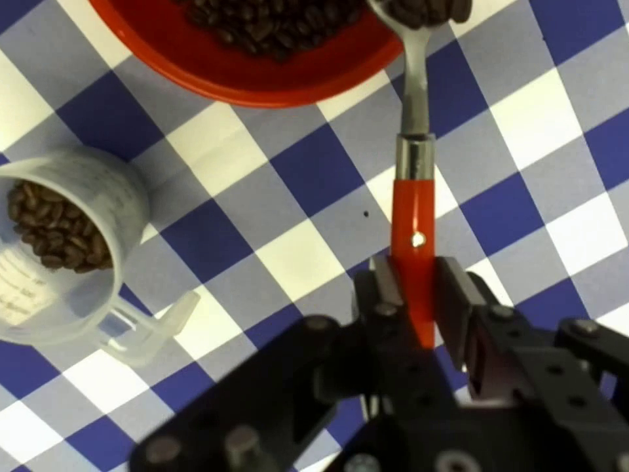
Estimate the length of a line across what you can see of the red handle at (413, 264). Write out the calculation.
Physical span ≈ 1.3 cm
Opposite edges: (394, 264), (433, 264)
Span in the image = 433 - 394 = 39 px
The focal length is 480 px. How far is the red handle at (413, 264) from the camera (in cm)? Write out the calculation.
Distance = focal length · physical span / span in the image = 480 · 1.3 / 39 = 16.0 cm
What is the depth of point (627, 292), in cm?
32.6
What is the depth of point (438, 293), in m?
0.16
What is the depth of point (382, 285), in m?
0.15
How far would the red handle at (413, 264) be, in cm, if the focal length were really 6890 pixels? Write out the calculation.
Distance = focal length · physical span / span in the image = 6890 · 1.3 / 39 = 229.7 cm
